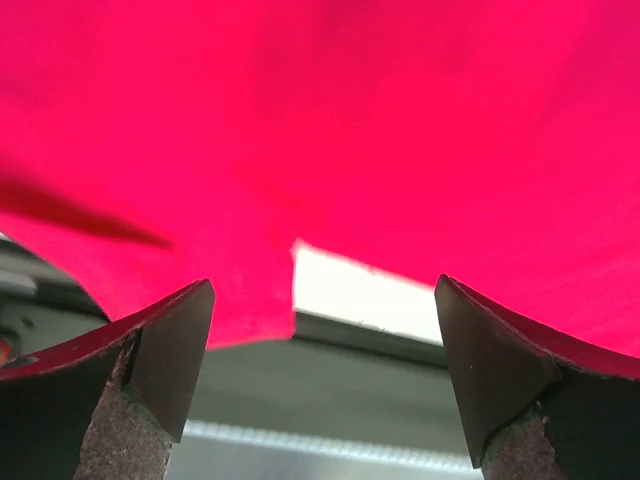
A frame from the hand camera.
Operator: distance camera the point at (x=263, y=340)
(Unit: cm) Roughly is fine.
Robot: 30 cm.
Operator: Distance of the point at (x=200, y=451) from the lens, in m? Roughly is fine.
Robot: 0.35 m.
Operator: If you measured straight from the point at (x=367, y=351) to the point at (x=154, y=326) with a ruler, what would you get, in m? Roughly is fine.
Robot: 0.24 m.
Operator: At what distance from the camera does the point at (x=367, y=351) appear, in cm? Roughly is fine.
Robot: 32 cm.
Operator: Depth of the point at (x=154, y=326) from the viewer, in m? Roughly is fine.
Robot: 0.10 m.
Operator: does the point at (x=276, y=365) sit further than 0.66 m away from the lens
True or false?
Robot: False.
